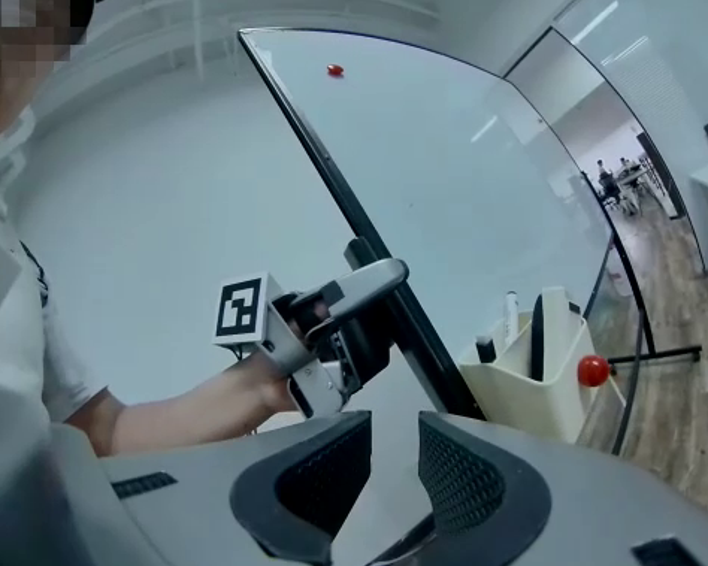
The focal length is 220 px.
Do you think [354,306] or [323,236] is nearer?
[354,306]

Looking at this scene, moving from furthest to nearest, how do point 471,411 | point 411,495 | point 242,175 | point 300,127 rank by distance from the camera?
point 242,175
point 411,495
point 300,127
point 471,411

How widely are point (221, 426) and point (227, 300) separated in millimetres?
117

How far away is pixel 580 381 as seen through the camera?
13.0cm

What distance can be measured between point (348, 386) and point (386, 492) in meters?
1.00

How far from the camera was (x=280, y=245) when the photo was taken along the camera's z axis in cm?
106.1

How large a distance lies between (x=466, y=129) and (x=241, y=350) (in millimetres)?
485

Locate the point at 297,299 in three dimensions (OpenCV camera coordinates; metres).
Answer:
(-0.050, 0.014, 0.203)

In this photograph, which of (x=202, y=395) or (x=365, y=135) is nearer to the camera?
(x=202, y=395)

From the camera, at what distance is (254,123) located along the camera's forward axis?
3.992 ft

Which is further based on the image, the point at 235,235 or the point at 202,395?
the point at 235,235

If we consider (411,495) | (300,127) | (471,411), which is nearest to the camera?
(471,411)

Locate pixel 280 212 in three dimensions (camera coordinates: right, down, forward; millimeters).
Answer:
(-371, -346, 1103)

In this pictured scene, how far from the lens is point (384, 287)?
18.8 centimetres

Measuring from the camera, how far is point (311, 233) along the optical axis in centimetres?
111.3

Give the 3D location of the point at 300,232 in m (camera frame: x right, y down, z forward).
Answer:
(-0.261, -0.247, 1.101)

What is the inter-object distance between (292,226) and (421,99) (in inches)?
34.39

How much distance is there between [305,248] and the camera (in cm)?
108.3

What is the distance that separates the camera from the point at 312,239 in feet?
3.63

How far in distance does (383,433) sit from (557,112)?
3.94 metres

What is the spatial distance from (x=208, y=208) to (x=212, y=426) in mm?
1141

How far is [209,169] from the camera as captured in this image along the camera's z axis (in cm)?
107.8

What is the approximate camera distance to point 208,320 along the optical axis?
89.4cm
